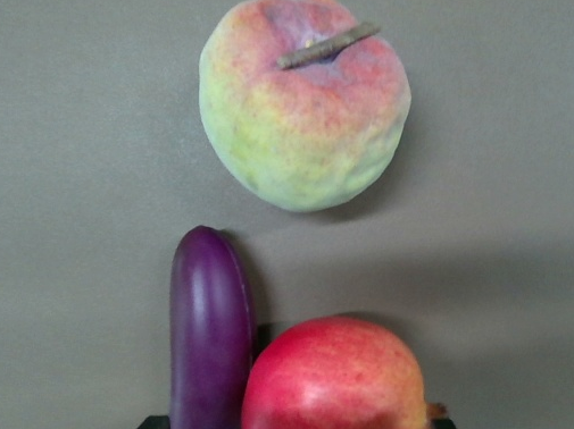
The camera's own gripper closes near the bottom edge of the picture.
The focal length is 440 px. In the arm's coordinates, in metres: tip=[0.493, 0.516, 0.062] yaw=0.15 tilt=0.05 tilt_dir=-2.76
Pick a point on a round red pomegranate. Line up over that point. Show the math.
Round red pomegranate: pixel (334, 408)
Spot straight below the gripper: (304, 428)
Gap right in the picture ≈ 0.012 m
Gap up in the picture ≈ 0.009 m
Picture right, in the arm's axes = (cos(yaw), sin(yaw)) = (cos(0.15), sin(0.15)) = (0.989, 0.149)
Picture up, in the arm's axes = (-sin(yaw), cos(yaw)) = (-0.149, 0.989)
Move = gap right × picture right + gap up × picture up = 0.012 × (0.989, 0.149) + 0.009 × (-0.149, 0.989) = (0.011, 0.011) m
Target = tip + move = (0.493, 0.516) + (0.011, 0.011) = (0.504, 0.527) m
Distance to move = √(0.011² + 0.011²) = 0.016 m
Lined up before the move (within 0.02 m)? 0.016 < 0.02, so yes
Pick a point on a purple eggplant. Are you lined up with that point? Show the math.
Purple eggplant: pixel (213, 317)
Spot straight below the gripper: (304, 428)
Gap right in the picture ≈ -0.041 m
Gap up in the picture ≈ 0.037 m
Picture right, in the arm's axes = (cos(yaw), sin(yaw)) = (cos(0.15), sin(0.15)) = (0.989, 0.149)
Picture up, in the arm's axes = (-sin(yaw), cos(yaw)) = (-0.149, 0.989)
Move = gap right × picture right + gap up × picture up = -0.041 × (0.989, 0.149) + 0.037 × (-0.149, 0.989) = (-0.046, 0.030) m
Target = tip + move = (0.493, 0.516) + (-0.046, 0.030) = (0.447, 0.546) m
Distance to move = √((-0.046)² + 0.030²) = 0.055 m
Lined up (within 0.02 m)? 0.055 ≥ 0.02, so no
